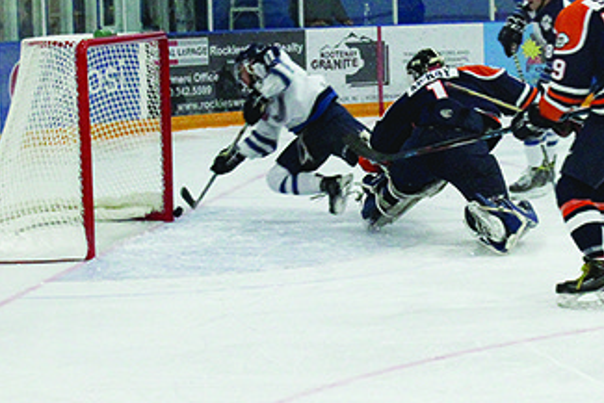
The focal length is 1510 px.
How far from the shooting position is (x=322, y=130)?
7.48 metres

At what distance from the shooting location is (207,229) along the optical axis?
7.54 metres

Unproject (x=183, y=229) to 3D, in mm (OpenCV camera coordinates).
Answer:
(-588, 136, 7565)

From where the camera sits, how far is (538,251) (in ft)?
21.7

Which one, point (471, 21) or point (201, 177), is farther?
point (471, 21)

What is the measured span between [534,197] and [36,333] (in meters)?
3.85

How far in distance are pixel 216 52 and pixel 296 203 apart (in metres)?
5.21

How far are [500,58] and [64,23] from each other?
3.92 metres

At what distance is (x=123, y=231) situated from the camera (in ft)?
24.9

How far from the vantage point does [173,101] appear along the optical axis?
13.0 metres

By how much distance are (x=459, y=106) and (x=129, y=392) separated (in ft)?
9.00

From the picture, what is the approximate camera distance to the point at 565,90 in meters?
5.40

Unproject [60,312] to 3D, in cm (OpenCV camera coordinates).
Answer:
(-89, 41, 568)

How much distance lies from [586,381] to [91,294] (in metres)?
2.36

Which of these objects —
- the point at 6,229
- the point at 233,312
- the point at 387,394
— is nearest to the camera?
the point at 387,394

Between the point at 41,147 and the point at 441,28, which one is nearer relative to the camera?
the point at 41,147

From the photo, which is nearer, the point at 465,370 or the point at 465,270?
the point at 465,370

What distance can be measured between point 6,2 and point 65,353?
7708 mm

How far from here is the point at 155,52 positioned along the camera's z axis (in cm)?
949

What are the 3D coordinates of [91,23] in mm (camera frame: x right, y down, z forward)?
(-1805, -1538, 13087)

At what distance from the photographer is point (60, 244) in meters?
6.90

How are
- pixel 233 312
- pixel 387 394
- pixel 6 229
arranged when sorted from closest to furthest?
pixel 387 394 → pixel 233 312 → pixel 6 229

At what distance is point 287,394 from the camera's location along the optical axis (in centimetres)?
435
